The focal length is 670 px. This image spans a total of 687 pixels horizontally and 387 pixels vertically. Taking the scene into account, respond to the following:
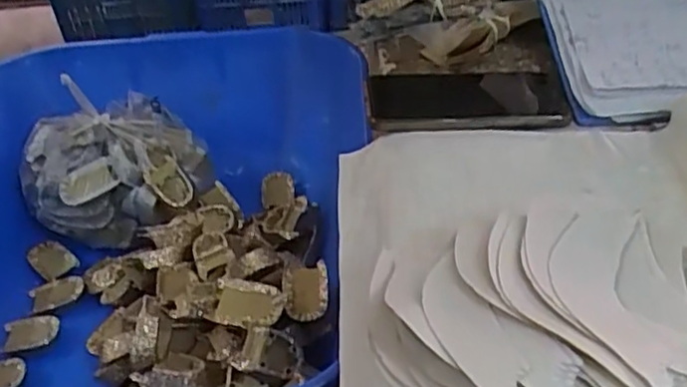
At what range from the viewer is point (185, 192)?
0.754 metres

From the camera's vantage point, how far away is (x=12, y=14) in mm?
2527

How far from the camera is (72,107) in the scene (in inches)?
32.41

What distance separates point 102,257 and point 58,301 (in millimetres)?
83

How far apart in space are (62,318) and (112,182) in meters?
0.158

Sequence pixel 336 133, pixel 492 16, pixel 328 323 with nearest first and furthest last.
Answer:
pixel 328 323, pixel 492 16, pixel 336 133

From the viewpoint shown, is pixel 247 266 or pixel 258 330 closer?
pixel 258 330

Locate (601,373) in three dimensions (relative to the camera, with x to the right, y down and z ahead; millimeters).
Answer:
(118, 82, 304)

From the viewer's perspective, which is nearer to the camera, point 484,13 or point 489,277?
point 489,277

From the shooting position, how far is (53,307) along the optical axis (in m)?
0.728

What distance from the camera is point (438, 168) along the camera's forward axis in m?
0.501

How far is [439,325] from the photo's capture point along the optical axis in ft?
1.093

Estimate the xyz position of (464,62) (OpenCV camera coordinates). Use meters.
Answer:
(0.111, -0.120, 0.609)

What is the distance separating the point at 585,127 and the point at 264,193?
1.446 ft

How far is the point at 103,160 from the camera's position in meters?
0.753

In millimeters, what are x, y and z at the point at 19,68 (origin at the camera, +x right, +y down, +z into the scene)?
(-397, -153, 816)

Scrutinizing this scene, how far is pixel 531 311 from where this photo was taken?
0.333 m

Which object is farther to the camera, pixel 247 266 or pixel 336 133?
pixel 336 133

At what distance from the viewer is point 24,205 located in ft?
2.695

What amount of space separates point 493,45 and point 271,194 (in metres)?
0.344

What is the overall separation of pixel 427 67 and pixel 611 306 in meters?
0.337

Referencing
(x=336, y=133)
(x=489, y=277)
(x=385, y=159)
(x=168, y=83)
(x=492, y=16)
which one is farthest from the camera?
(x=168, y=83)

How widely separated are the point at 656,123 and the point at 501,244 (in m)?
0.254
